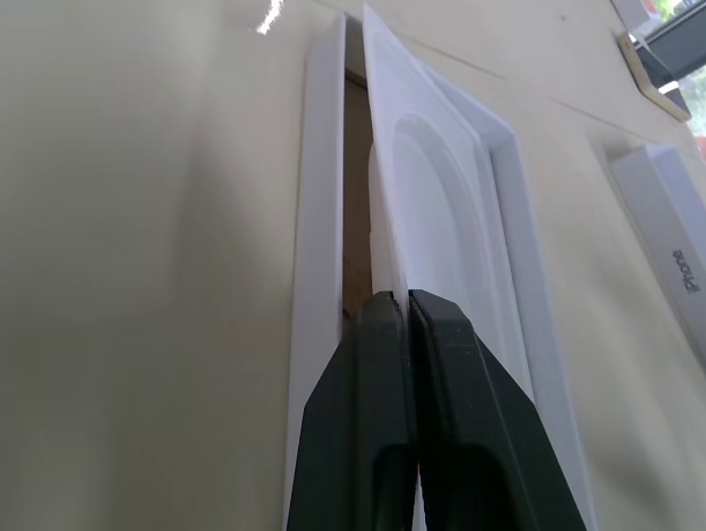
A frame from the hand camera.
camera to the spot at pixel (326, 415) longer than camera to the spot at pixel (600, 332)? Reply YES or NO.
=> NO
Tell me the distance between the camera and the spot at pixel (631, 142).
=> Approx. 0.377 m
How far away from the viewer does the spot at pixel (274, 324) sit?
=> Approx. 0.108 m
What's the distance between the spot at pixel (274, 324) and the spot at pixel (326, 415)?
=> Approx. 0.047 m
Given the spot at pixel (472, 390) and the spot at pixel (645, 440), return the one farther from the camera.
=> The spot at pixel (645, 440)
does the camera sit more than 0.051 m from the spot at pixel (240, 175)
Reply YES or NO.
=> YES
